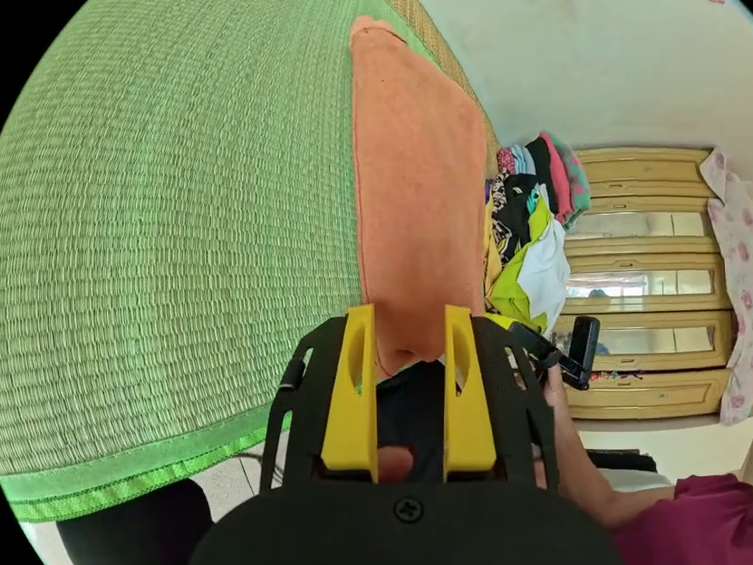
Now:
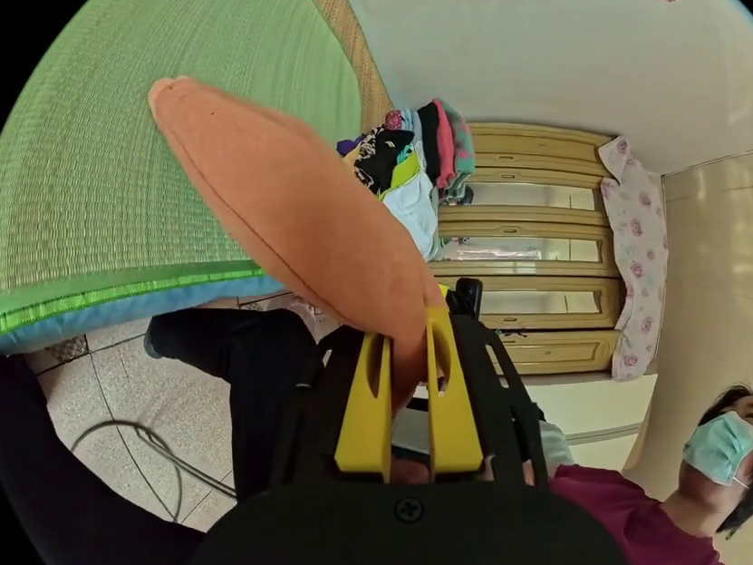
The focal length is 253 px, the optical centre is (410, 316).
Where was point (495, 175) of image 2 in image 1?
[607, 206]
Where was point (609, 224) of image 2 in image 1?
[719, 251]
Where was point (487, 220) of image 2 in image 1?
[603, 255]
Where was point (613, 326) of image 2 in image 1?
[724, 365]
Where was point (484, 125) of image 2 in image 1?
[590, 152]
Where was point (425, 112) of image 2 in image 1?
[534, 147]
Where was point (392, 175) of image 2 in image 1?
[529, 226]
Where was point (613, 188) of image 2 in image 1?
[719, 209]
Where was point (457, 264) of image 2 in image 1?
[575, 302]
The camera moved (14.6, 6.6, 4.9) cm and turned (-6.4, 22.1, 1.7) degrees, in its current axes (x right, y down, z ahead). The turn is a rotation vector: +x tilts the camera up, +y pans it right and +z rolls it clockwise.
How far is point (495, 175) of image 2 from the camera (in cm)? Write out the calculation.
Same point in image 1: (607, 206)
Lens distortion: too large to triangulate
Depth by eye ~ 188.2 cm
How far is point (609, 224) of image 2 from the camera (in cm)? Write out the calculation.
Same point in image 1: (719, 251)
Lens distortion: too large to triangulate
Depth by eye ~ 177.5 cm
